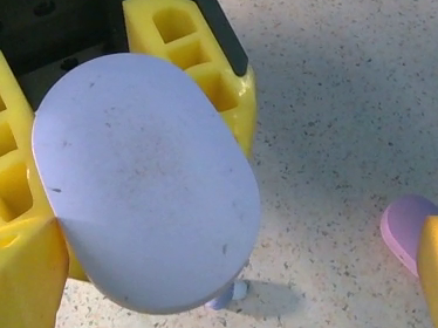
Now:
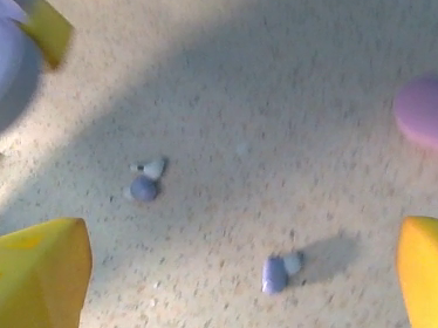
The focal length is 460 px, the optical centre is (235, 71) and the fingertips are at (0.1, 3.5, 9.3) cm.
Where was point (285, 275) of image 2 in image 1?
[229, 298]
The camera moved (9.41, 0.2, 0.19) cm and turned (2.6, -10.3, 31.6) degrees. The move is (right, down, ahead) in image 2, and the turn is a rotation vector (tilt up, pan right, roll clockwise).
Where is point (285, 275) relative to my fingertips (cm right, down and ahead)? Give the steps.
Same point in image 1: (229, 298)
Lens distortion: small
With the camera's turn undone = (229, 298) rotated by (-2.6, 10.3, -31.6) degrees = (443, 277)
Shift in x = 443 − 285 = 158 px
Pixels from centre = 443 − 235 = 208 px
Depth = (focal length × move right − pixels from centre × move ahead) ÷ shift = (460 × 9.41 − 208 × 0.19) ÷ 158 = (4328.6 − 39.52) ÷ 158 = 4289.08 ÷ 158 = 27.1 cm
Right of the camera = (x − centre x) × depth ÷ focal length = (285 − 235) × 27.1 ÷ 460 = 2.9 cm
Down from the camera = (y − centre y) × depth ÷ focal length = (275 − 71) × 27.1 ÷ 460 = 12.0 cm
Offset = (right, down, depth) − fingertips = (2.9, 12.0, 27.1) − (0.1, 3.5, 9.3) = (2.8, 8.5, 17.8) cm
Would closing now pinch that exact spot? no
